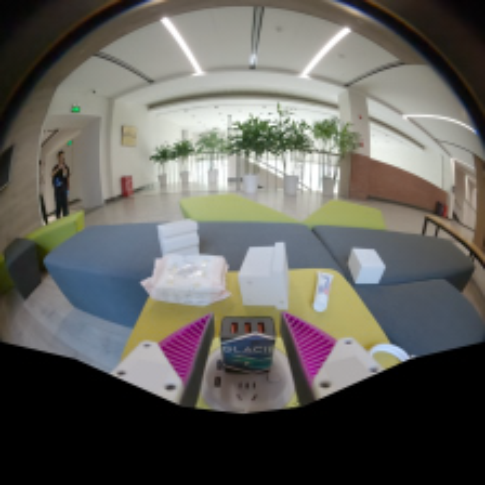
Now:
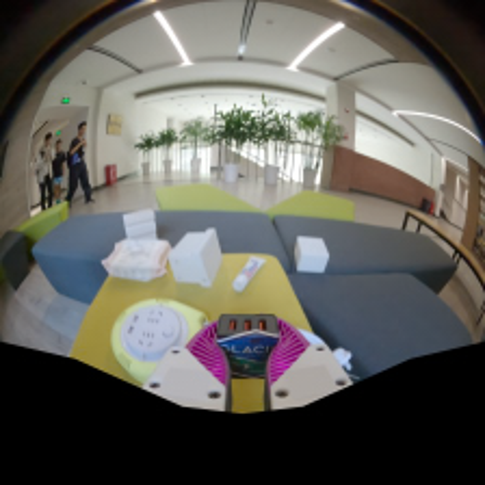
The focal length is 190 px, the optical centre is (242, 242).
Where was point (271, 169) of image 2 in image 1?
[291, 180]
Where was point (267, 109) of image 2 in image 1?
[283, 118]
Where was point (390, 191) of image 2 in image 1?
[406, 197]
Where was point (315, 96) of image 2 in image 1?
[327, 104]
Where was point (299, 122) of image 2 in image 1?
[316, 130]
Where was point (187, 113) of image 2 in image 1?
[201, 125]
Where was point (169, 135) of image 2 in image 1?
[185, 146]
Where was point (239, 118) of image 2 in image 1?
[256, 128]
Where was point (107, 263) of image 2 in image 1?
[149, 283]
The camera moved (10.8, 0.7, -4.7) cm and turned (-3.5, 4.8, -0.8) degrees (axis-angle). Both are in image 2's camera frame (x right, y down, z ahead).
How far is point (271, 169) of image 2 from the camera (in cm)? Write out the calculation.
In image 1: (291, 180)
Lens distortion: small
Corrected for the turn = (291, 180) rotated by (3.5, -4.8, 0.8) degrees = (276, 169)
Shift in x = 276 − 271 = 5 px, too small to triangulate
Depth by eye ≈ 383.3 cm
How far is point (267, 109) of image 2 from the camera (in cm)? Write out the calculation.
In image 1: (283, 118)
Lens distortion: too large to triangulate
Depth by eye ≈ 323.0 cm
